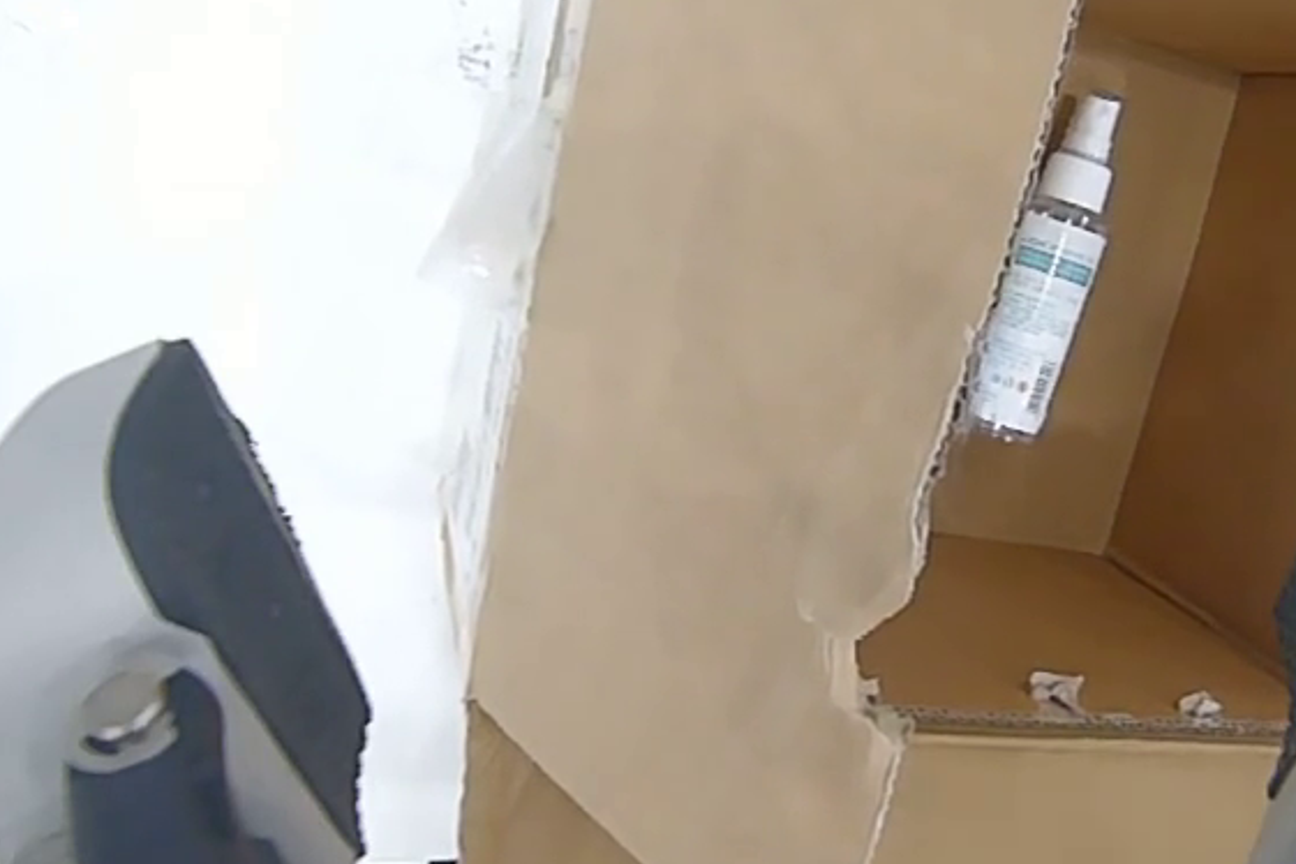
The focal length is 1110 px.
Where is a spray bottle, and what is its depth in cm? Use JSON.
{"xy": [1049, 269], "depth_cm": 42.8}
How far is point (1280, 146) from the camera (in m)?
0.459
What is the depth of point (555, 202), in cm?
24.3
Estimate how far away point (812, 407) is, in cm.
18.2
